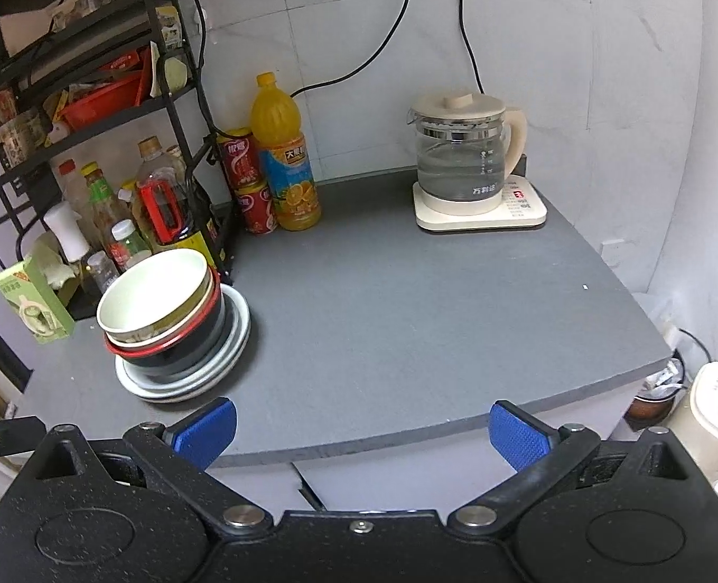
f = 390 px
Q1. Is the spot at (154, 392) out past 67 centimeters from the camera?
A1. no

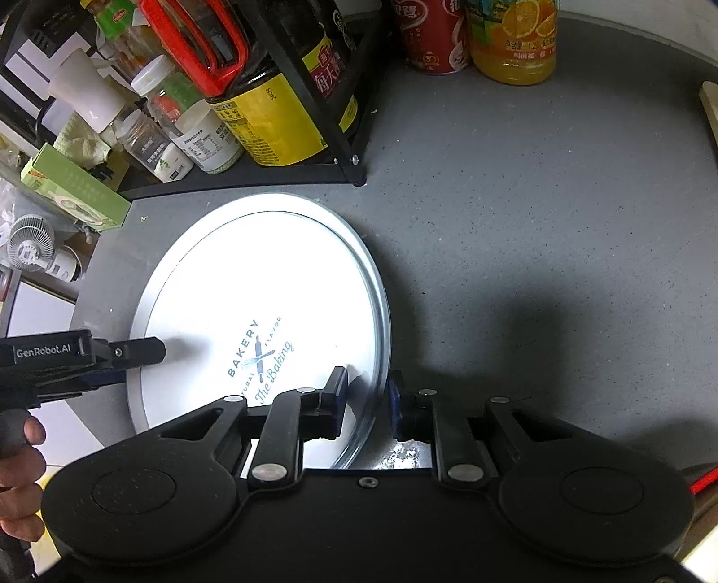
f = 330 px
Q2. Is the spot at (304, 141) out past 15 centimeters from the camera?
A2. yes

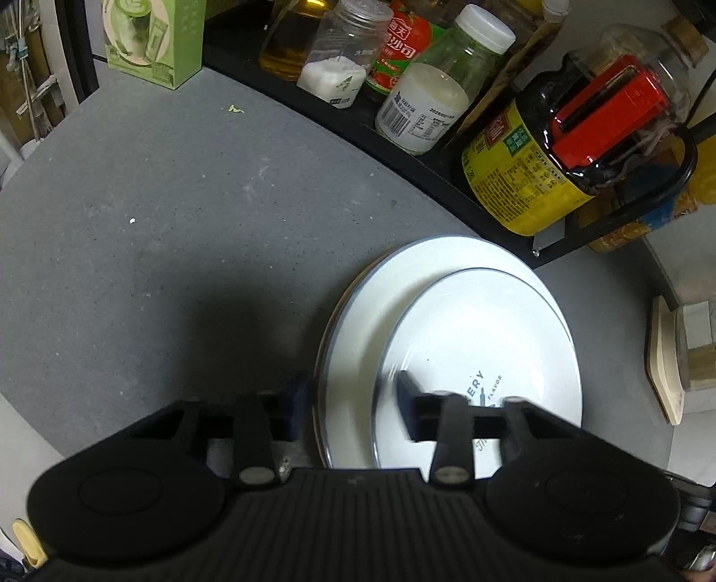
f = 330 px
Q3. Is the spot at (530, 273) out past 10 centimeters from the camera?
A3. yes

